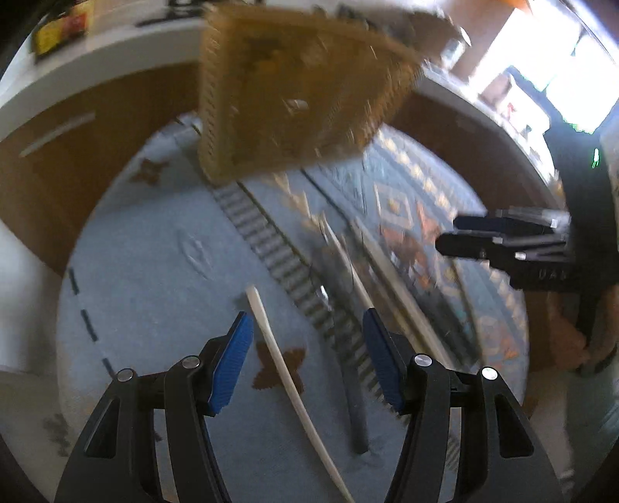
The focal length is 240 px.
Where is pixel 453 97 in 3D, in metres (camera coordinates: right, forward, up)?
(0.367, 0.423, 0.407)

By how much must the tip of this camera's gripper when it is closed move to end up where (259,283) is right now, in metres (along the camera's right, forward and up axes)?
(-0.034, 0.030, 0.017)

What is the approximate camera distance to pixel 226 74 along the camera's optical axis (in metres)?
0.108

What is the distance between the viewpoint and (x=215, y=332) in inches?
5.42

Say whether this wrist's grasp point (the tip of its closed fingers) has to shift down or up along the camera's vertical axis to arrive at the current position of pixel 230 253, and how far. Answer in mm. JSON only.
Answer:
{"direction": "up", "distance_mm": 37}

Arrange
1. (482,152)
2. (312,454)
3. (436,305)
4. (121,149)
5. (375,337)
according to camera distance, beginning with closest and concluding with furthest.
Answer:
(375,337) → (312,454) → (436,305) → (121,149) → (482,152)

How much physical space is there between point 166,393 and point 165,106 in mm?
338

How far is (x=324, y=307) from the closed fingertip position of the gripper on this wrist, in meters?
0.039

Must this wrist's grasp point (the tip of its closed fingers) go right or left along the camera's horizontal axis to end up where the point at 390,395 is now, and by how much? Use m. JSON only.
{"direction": "right", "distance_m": 0.029}

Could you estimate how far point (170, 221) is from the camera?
157 mm

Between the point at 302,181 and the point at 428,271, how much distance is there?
148 millimetres

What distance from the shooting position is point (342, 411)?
0.138m

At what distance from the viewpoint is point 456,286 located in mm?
219

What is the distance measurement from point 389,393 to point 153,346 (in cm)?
13.7

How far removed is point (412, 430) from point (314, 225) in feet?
0.543

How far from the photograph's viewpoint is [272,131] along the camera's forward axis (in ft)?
0.565

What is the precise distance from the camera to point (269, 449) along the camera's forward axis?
0.374 feet

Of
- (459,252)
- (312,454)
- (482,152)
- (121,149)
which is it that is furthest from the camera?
(482,152)

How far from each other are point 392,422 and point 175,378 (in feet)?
0.528

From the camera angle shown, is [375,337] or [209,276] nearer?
[375,337]

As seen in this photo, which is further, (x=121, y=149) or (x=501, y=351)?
(x=121, y=149)

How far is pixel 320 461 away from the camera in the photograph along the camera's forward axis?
118 mm

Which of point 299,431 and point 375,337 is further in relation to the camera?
point 299,431

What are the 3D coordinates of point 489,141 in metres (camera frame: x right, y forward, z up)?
(0.701, 0.646, 0.451)

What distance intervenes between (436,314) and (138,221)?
0.880 feet

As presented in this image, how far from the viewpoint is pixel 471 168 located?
2.497 ft

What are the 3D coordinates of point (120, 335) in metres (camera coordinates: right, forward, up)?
(-0.125, 0.114, -0.052)
